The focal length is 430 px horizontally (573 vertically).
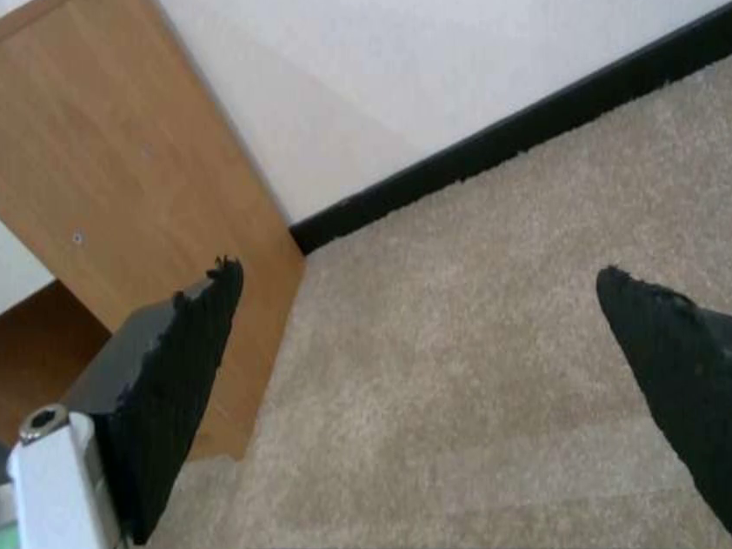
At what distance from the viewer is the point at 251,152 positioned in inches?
28.91

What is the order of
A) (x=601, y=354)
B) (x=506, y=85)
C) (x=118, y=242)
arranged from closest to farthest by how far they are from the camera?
(x=601, y=354)
(x=118, y=242)
(x=506, y=85)

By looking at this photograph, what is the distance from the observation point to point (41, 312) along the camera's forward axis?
0.76 meters

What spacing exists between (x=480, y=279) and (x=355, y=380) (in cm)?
18.9

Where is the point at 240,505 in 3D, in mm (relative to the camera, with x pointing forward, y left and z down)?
(540, 158, 219)

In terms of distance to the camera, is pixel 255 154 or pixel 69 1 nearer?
pixel 69 1

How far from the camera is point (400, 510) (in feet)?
1.37

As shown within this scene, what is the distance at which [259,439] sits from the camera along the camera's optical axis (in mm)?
593

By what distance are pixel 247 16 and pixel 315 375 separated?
0.40m

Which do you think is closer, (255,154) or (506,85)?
(506,85)

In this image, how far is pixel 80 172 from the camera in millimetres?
481

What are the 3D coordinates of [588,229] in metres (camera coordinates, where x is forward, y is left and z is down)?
(0.484, -0.261, -0.040)

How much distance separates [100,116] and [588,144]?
618mm

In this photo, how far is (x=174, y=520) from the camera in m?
0.59

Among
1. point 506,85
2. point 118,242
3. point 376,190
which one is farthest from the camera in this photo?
point 376,190

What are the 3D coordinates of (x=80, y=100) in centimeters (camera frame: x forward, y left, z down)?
(49.8, 32.7, -15.0)

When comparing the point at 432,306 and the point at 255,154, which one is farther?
the point at 255,154

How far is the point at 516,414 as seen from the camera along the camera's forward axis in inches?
15.97

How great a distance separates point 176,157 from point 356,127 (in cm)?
26.5

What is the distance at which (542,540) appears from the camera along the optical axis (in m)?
0.33

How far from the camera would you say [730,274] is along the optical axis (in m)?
0.37

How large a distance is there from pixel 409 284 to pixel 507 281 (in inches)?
5.80

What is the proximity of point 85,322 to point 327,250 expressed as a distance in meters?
0.47
